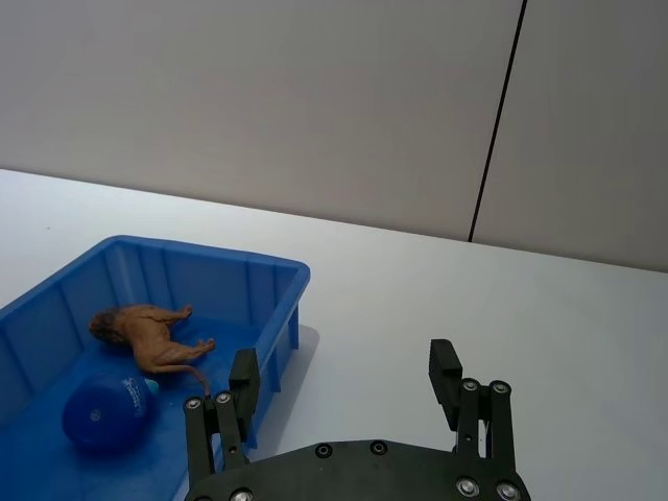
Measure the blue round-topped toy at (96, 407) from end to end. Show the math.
Actual span: about 4.7 cm
Edges: (68, 400), (147, 421)
Span in the image = sqrt((147 - 68)^2 + (421 - 400)^2) = 82 px
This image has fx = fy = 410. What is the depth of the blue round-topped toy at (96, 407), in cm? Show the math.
Depth = focal length * actual span / span in the image = 410 * 4.7 / 82 = 23.5 cm
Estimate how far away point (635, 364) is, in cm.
34.6
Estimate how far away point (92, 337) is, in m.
0.329
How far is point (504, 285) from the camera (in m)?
0.434
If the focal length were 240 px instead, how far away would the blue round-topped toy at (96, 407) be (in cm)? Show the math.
Depth = focal length * actual span / span in the image = 240 * 4.7 / 82 = 13.8 cm
